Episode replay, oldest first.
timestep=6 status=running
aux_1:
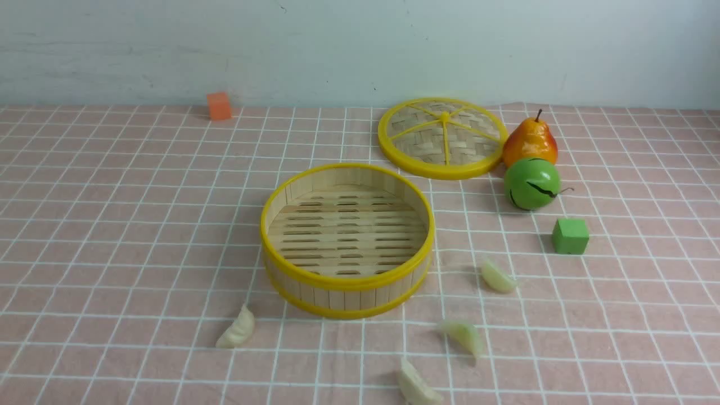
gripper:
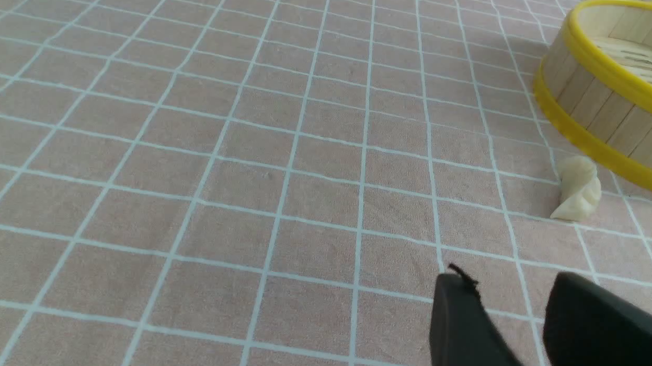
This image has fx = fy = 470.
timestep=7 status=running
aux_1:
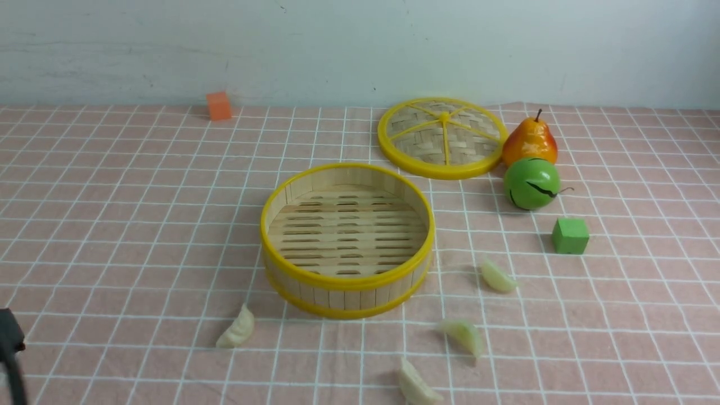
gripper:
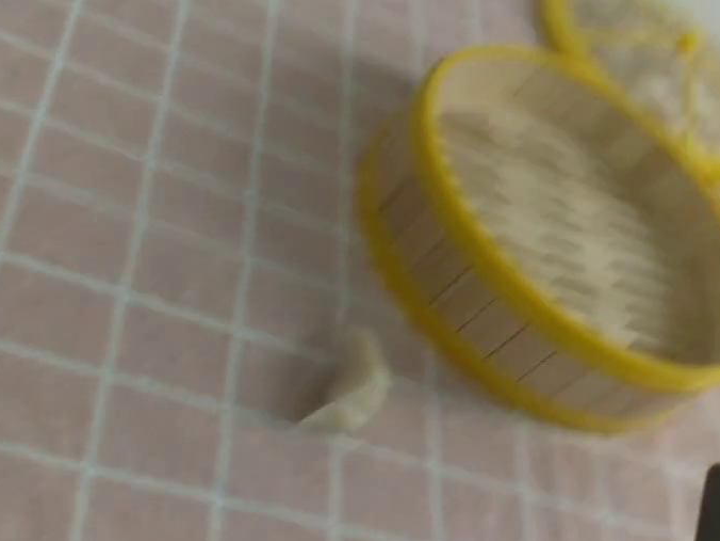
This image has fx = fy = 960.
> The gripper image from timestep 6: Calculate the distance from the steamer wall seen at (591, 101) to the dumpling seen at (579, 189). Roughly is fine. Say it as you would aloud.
eight centimetres
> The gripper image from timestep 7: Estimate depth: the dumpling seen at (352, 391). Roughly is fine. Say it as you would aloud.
forty-four centimetres
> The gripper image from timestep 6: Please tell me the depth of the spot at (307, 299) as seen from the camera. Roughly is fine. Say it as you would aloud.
twenty-four centimetres
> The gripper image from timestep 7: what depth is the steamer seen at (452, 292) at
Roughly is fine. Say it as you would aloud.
forty-four centimetres
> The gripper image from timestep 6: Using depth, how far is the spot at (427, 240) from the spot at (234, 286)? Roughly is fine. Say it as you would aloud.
twelve centimetres
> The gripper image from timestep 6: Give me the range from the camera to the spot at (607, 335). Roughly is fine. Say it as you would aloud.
nine centimetres
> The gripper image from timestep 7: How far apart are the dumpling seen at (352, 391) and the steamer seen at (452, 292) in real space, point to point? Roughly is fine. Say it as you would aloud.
six centimetres
